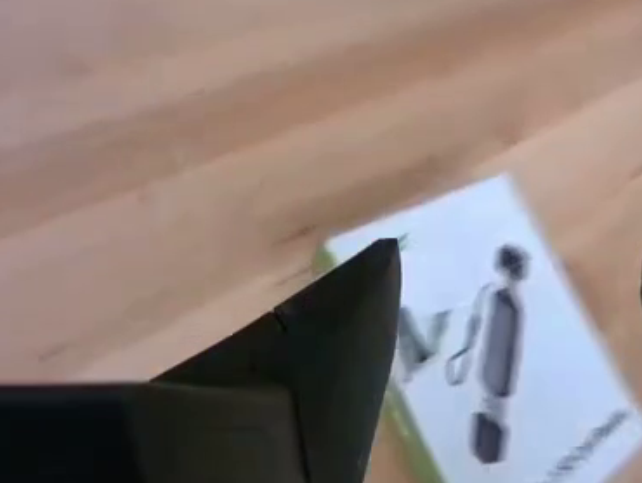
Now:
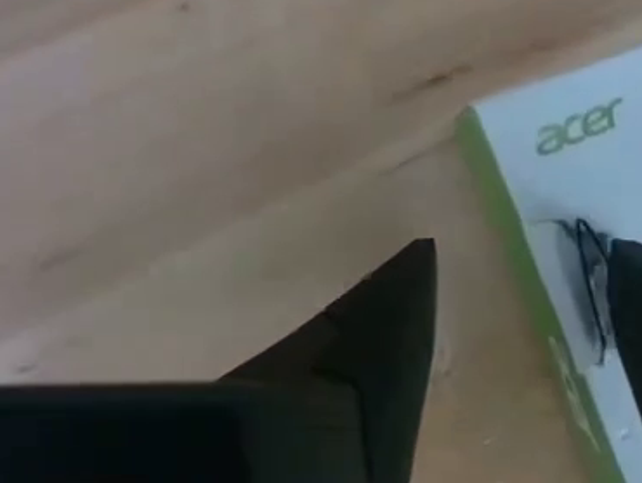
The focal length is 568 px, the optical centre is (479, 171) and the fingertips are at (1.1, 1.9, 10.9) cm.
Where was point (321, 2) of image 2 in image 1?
[228, 192]
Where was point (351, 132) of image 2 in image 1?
[247, 264]
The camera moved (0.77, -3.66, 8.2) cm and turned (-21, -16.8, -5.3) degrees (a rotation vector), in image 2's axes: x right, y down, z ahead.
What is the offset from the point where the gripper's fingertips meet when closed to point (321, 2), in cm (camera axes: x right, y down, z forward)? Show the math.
In image 1: (228, 192)
Lens distortion: small
With the camera's turn undone = (228, 192) rotated by (21, 16.8, 5.3) degrees = (410, -33)
Disparity in x = 410 - 321 = 89 px
Pixels from centre = 410 - 479 = -69 px
Depth = (focal length · move right - pixels from centre · move ahead) / disparity = (568 · 0.77 - (-69) · 8.2) / 89 = (437.36 - (-565.8)) / 89 = 1003.16 / 89 = 11.3 cm
Right of the camera = (x - centre x) · depth / focal length = (321 - 479) · 11.3 / 568 = -3.1 cm
Down from the camera = (y - centre y) · depth / focal length = (2 - 171) · 11.3 / 568 = -3.4 cm
Offset = (right, down, depth) - fingertips = (-3.1, -3.4, 11.3) - (1.1, 1.9, 10.9) = (-4.2, -5.3, 0.4) cm
Between the fingers? no
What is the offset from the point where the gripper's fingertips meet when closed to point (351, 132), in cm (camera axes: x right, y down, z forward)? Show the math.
In image 1: (247, 264)
Lens distortion: small
With the camera's turn undone = (247, 264) rotated by (21, 16.8, 5.3) degrees = (427, 40)
Disparity in y = 40 - 132 = -92 px
Pixels from centre = 40 - 171 = -131 px
Depth = (focal length · move down - pixels from centre · move ahead) / disparity = (568 · (-3.66) - (-131) · 8.2) / (-92) = (-2078.88 - (-1074.2)) / (-92) = -1004.68 / (-92) = 10.9 cm
Right of the camera = (x - centre x) · depth / focal length = (351 - 479) · 10.9 / 568 = -2.5 cm
Down from the camera = (y - centre y) · depth / focal length = (132 - 171) · 10.9 / 568 = -0.7 cm
Offset = (right, down, depth) - fingertips = (-2.5, -0.7, 10.9) - (1.1, 1.9, 10.9) = (-3.6, -2.6, 0.0) cm
Between the fingers? no
